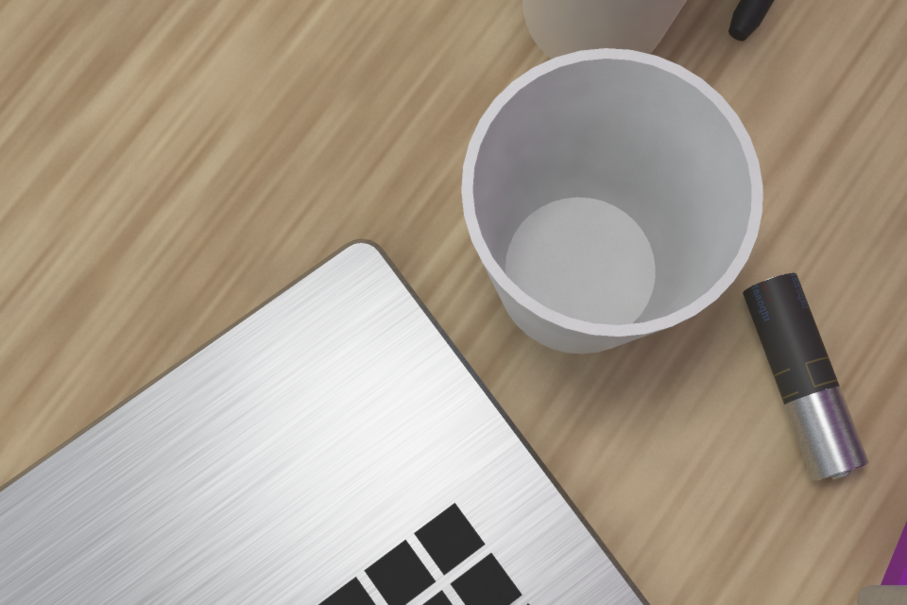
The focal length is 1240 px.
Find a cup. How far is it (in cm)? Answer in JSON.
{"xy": [609, 198], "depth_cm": 41.3}
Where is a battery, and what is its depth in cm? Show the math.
Position in the image: (805, 377)
Edges: (767, 279), (842, 476)
Apparent size = sqrt((842 - 767)**2 + (476 - 279)**2) = 211 px
Actual size ~ 6.6 cm
Depth = focal length * actual size / apparent size = 1240 * 6.6 / 211 = 38.8 cm
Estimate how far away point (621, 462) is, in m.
0.402
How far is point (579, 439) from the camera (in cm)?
40.4
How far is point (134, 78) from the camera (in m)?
0.432
